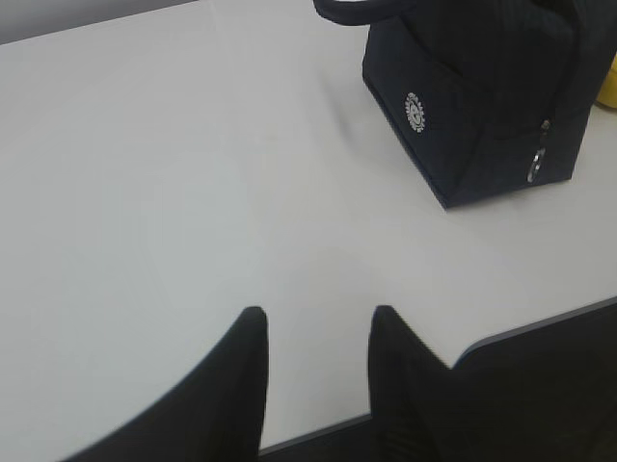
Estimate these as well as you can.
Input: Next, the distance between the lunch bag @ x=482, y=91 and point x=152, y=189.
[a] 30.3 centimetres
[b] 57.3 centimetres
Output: a
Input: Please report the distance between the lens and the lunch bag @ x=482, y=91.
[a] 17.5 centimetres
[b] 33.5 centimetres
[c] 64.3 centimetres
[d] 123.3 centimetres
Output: b
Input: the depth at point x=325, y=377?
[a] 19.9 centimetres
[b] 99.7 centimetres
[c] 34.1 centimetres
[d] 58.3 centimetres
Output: c
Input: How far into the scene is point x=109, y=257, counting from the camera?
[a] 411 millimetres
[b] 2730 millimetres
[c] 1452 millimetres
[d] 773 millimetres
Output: a
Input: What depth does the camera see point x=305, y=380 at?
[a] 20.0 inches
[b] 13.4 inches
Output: b
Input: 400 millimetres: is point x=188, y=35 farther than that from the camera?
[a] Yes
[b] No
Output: a
